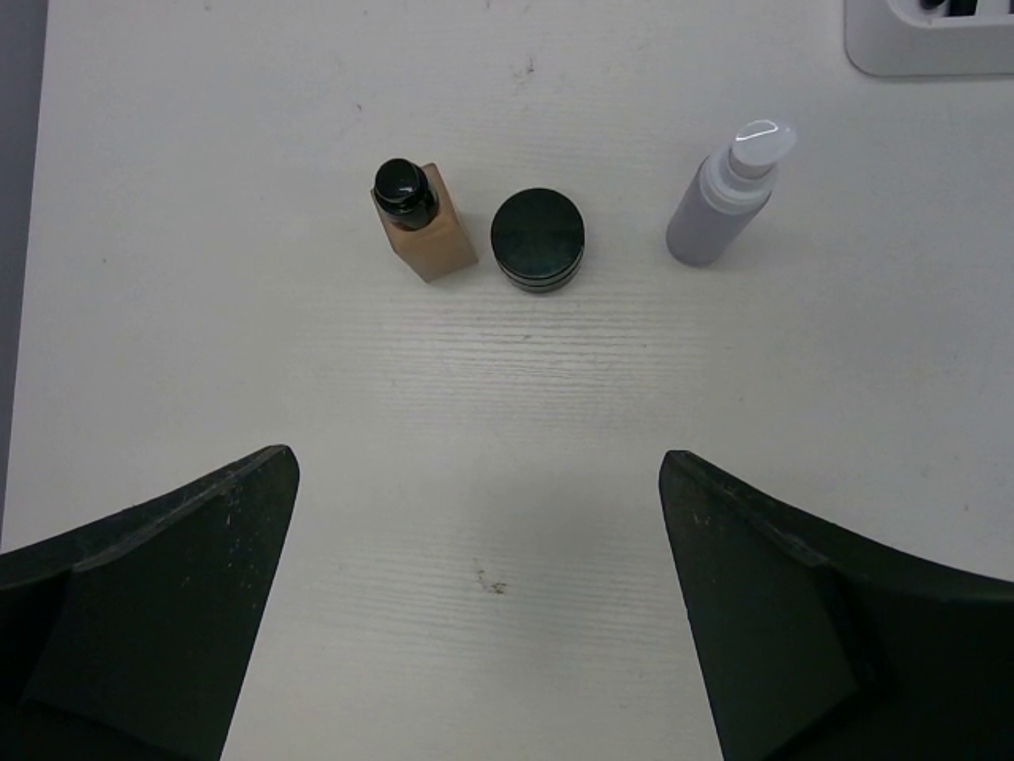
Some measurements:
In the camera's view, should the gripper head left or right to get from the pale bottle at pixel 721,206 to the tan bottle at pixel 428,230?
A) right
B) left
B

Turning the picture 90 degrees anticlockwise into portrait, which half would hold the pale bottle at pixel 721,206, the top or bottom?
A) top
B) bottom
A

